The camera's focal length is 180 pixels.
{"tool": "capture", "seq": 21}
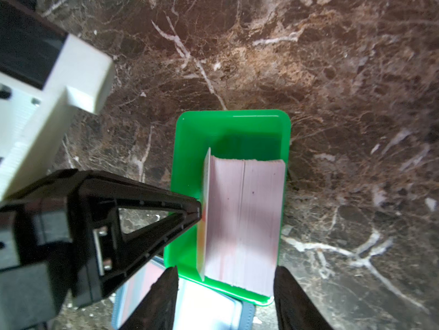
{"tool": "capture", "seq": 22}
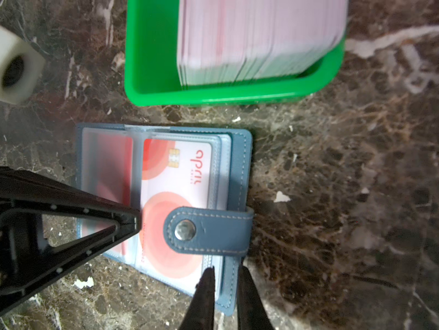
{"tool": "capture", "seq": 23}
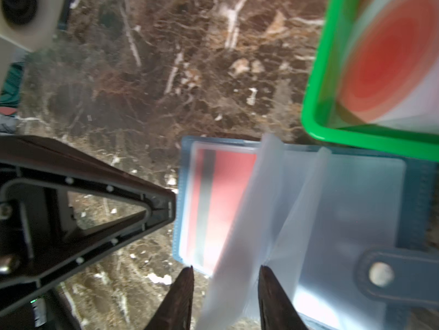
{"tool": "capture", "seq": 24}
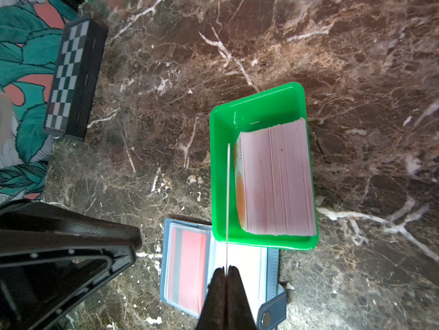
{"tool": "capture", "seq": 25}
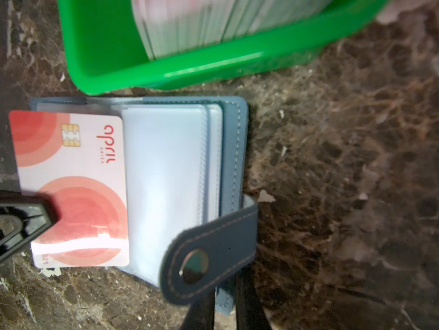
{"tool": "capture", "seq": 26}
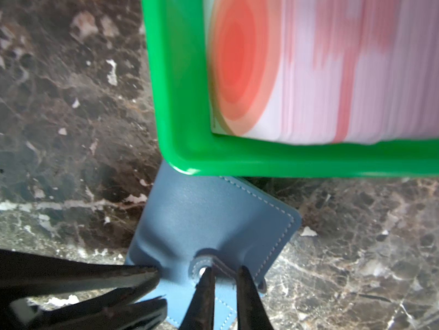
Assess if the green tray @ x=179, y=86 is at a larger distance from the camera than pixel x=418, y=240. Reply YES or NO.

NO

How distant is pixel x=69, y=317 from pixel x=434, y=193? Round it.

7 inches

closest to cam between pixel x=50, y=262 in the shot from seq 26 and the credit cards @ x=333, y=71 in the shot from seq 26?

the credit cards @ x=333, y=71 in the shot from seq 26

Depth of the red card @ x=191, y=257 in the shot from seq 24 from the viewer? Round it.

9 inches

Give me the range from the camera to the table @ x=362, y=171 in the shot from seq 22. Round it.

3 inches

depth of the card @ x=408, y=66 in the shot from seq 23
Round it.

3 inches

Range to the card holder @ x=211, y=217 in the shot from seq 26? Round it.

4 inches

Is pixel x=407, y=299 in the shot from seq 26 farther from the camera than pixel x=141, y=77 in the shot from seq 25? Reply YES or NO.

YES

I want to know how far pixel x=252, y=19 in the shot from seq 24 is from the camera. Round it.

10 inches

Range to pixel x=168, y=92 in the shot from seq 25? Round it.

4 inches

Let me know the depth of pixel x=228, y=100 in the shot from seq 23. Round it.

6 inches

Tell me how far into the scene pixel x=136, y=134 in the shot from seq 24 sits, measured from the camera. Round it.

13 inches

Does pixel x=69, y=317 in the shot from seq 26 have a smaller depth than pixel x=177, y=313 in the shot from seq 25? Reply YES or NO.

YES

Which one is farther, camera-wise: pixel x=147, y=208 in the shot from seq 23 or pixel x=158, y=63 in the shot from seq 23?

pixel x=158, y=63 in the shot from seq 23

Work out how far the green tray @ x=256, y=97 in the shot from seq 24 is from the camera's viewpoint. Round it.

7 inches

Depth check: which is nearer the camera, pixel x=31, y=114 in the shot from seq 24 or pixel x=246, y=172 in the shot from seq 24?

pixel x=246, y=172 in the shot from seq 24

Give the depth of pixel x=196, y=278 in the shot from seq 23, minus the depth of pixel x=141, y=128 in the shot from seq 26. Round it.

2 inches

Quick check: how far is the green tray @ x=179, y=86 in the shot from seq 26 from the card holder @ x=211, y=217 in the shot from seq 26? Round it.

2 inches

